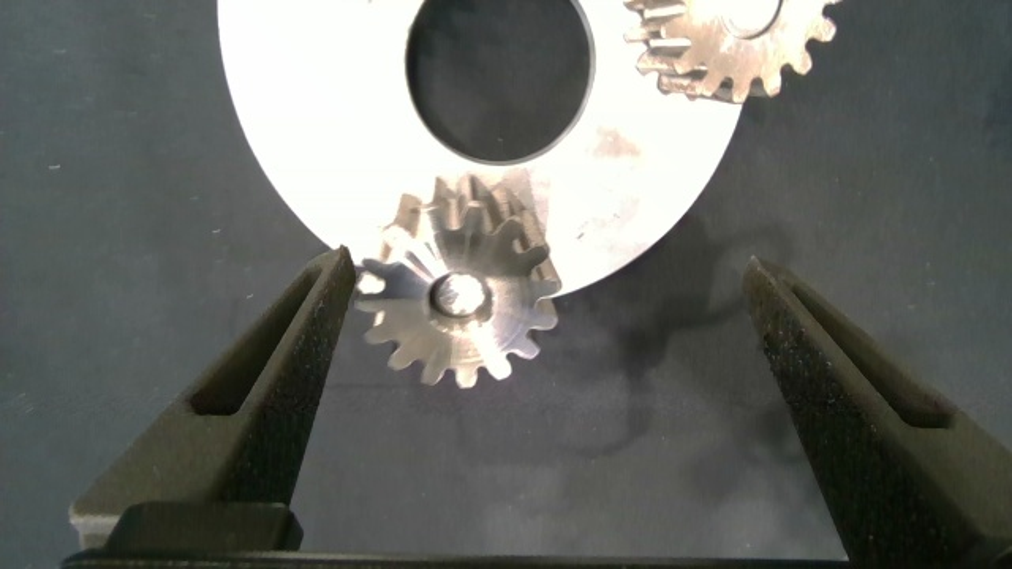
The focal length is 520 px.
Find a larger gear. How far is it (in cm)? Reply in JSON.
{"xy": [462, 267], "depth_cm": 10.8}
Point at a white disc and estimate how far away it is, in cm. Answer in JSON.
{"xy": [350, 152], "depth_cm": 14.5}
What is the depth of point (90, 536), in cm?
6.4
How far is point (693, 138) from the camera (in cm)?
14.9
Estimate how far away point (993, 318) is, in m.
0.20
